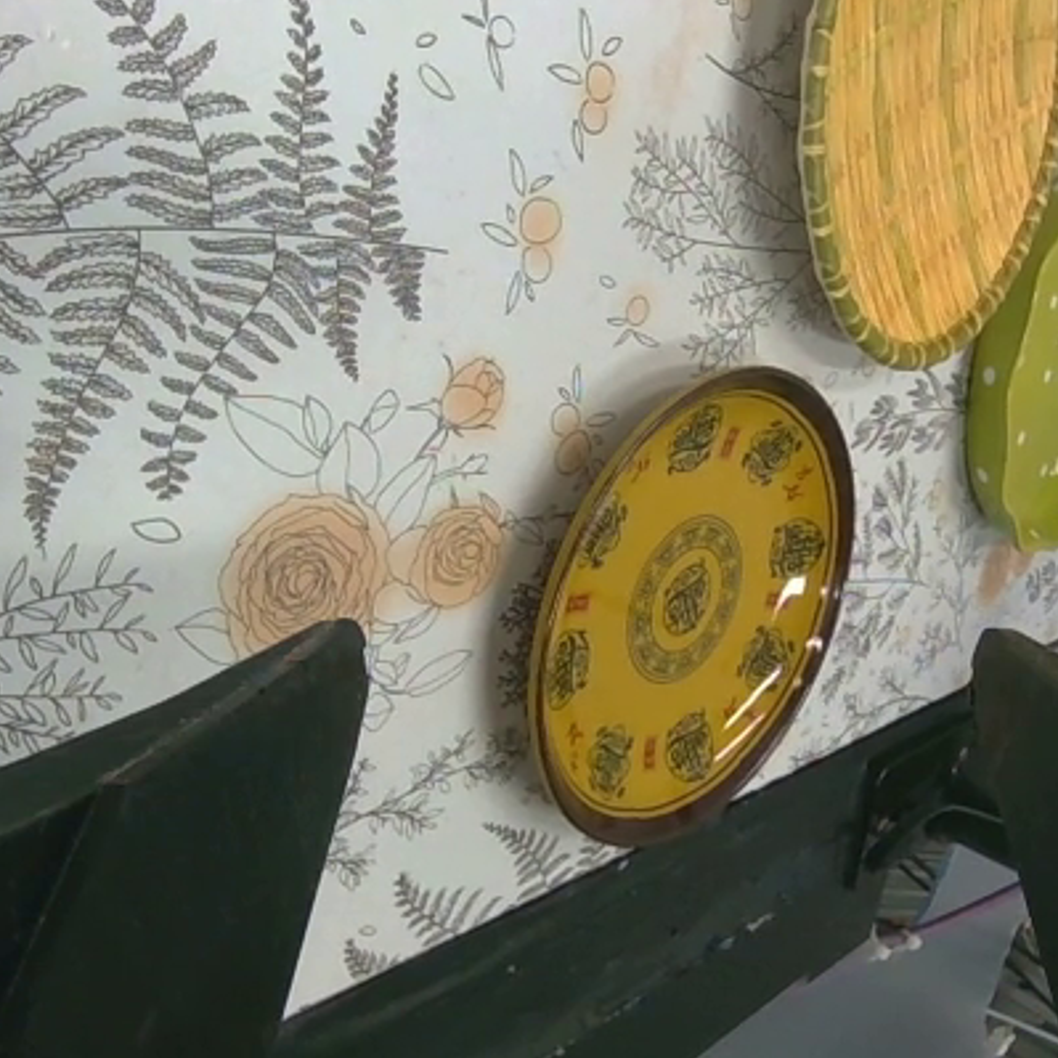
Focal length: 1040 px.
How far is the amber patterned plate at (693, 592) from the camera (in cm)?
30.6
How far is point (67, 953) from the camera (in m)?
0.078
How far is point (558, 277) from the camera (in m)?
0.254
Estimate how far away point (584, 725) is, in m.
0.303
